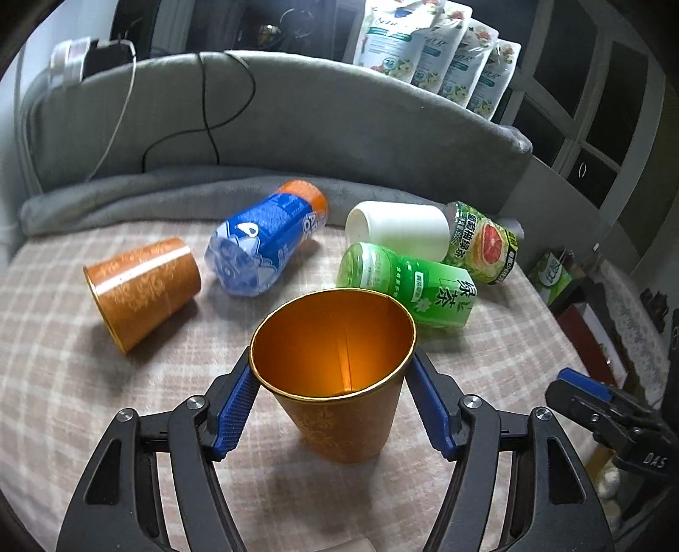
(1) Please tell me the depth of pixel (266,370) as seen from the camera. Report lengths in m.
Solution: ~0.108 metres
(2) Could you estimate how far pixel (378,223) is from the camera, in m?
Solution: ~0.235 metres
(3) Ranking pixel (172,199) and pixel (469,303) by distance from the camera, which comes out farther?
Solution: Pixel (172,199)
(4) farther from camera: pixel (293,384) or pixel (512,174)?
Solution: Pixel (512,174)
